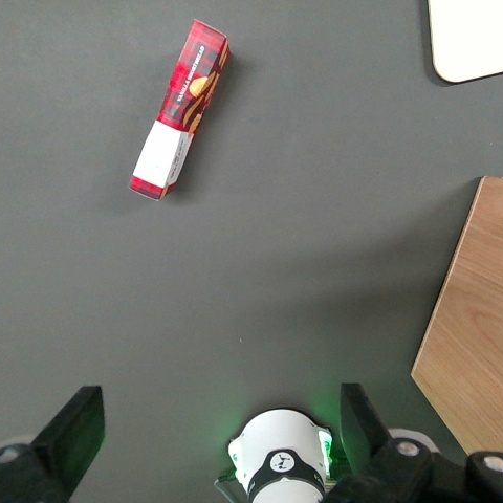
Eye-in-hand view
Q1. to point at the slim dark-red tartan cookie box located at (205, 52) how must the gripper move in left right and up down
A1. 3.6 centimetres left and 23.3 centimetres up

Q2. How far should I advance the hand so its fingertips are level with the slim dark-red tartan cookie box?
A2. 34.4 centimetres

